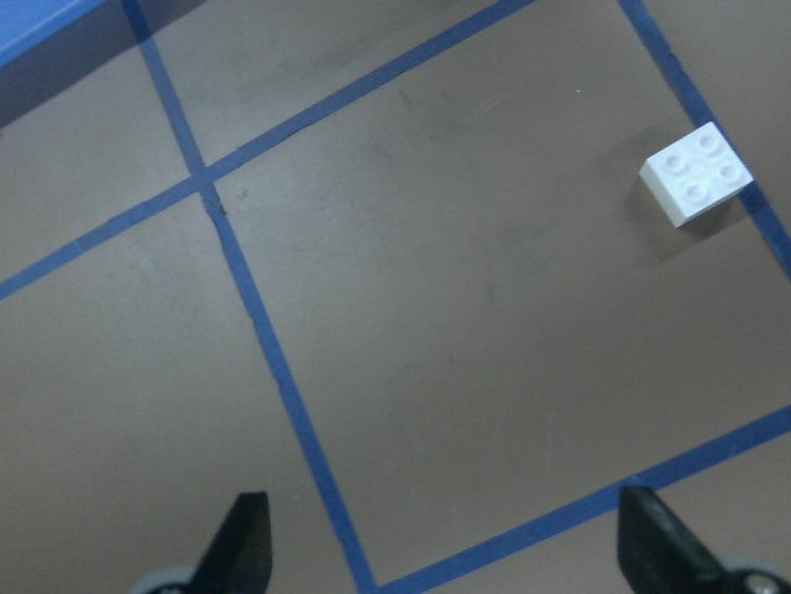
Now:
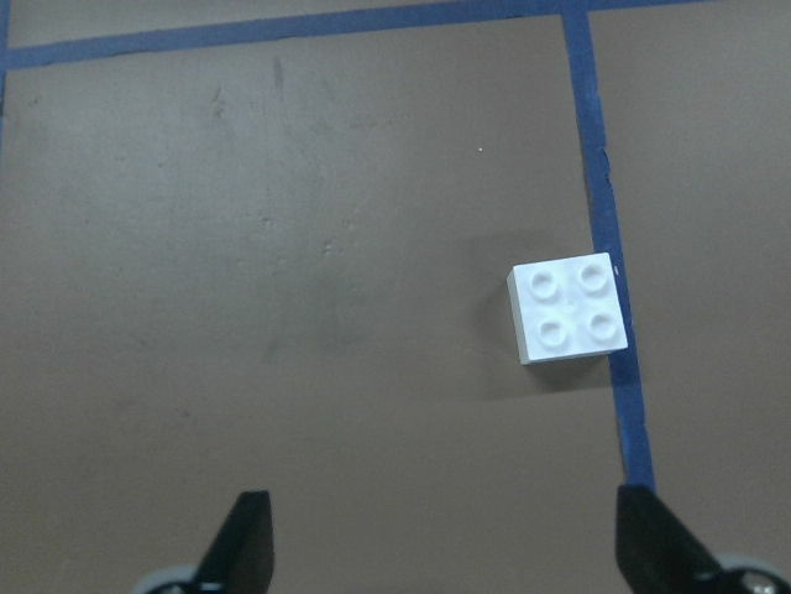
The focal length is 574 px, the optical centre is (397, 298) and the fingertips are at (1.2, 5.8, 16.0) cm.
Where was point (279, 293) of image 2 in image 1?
[478, 252]
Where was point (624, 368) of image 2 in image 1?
[752, 199]
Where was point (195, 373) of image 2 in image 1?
[444, 329]
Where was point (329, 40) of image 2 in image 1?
[432, 62]
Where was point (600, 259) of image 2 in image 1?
[706, 128]
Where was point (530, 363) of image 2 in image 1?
[684, 222]
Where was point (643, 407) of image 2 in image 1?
[778, 221]
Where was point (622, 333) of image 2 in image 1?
[745, 171]
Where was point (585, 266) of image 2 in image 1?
[699, 137]
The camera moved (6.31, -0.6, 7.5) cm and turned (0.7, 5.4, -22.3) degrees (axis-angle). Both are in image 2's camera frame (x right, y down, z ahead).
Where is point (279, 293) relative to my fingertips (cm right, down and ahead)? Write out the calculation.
Same point in image 1: (478, 252)
Lens distortion: small
With the camera's turn undone = (478, 252) rotated by (-0.7, -5.4, 22.3) degrees = (435, 283)
Disparity in x = 435 - 279 = 156 px
Pixels from centre = 435 - 397 = 38 px
Depth = (focal length × move right - pixels from centre × move ahead) / disparity = (574 × 6.31 - 38 × 7.5) / 156 = (3621.94 - 285) / 156 = 3336.94 / 156 = 21.4 cm
Right of the camera = (x - centre x) × depth / focal length = (279 - 397) × 21.4 / 574 = -4.4 cm
Down from the camera = (y - centre y) × depth / focal length = (293 - 298) × 21.4 / 574 = -0.2 cm
Offset = (right, down, depth) - fingertips = (-4.4, -0.2, 21.4) - (1.2, 5.8, 16.0) = (-5.6, -6.0, 5.4) cm
Between the fingers? no
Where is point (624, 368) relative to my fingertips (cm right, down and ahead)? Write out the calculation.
Same point in image 1: (752, 199)
Lens distortion: small
With the camera's turn undone = (752, 199) rotated by (-0.7, -5.4, 22.3) degrees = (691, 335)
Disparity in x = 691 - 624 = 67 px
Pixels from centre = 691 - 397 = 294 px
Depth = (focal length × move right - pixels from centre × move ahead) / disparity = (574 × 6.31 - 294 × 7.5) / 67 = (3621.94 - 2205) / 67 = 1416.94 / 67 = 21.1 cm
Right of the camera = (x - centre x) × depth / focal length = (624 - 397) × 21.1 / 574 = 8.3 cm
Down from the camera = (y - centre y) × depth / focal length = (368 - 298) × 21.1 / 574 = 2.6 cm
Offset = (right, down, depth) - fingertips = (8.3, 2.6, 21.1) - (1.2, 5.8, 16.0) = (7.1, -3.2, 5.1) cm
Between the fingers? no
